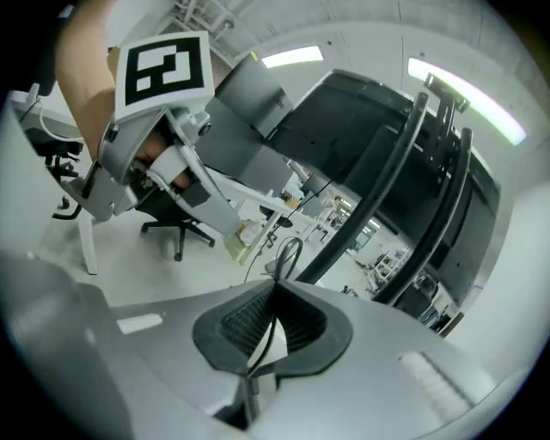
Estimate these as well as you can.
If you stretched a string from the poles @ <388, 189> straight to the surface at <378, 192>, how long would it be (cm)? 2.8 cm.
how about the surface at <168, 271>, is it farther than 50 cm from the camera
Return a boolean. True
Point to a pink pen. Not in this picture.
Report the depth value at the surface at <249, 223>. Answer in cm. 124.5 cm.
